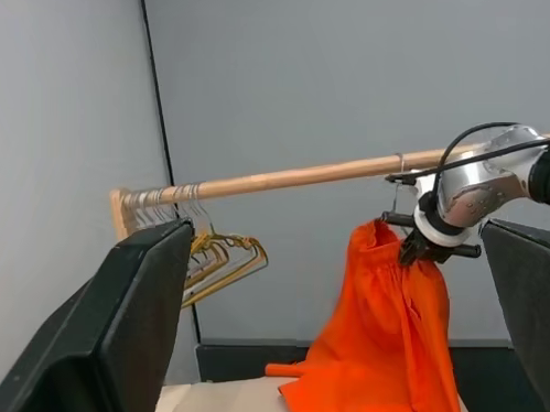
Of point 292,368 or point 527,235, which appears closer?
point 527,235

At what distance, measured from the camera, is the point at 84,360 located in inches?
2.41

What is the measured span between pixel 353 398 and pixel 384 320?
0.362 feet

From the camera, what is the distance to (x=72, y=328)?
0.065 meters

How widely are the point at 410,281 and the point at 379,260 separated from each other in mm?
51

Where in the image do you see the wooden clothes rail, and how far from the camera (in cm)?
(309, 176), 68.7 cm

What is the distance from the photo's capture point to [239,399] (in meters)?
0.636

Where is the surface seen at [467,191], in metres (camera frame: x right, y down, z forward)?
(0.195, -0.015, 0.430)

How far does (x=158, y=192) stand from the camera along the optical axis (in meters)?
0.740

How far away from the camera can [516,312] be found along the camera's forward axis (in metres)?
0.089

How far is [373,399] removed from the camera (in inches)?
21.89

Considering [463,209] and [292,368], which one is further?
[292,368]

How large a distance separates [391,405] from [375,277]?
164 millimetres

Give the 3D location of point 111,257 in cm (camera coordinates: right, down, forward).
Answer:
(-2.9, 0.9, 7.9)

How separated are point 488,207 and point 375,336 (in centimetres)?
25.3

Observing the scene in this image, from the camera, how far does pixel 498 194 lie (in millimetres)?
424

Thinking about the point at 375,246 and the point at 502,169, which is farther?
the point at 375,246

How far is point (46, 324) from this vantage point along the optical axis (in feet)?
0.218
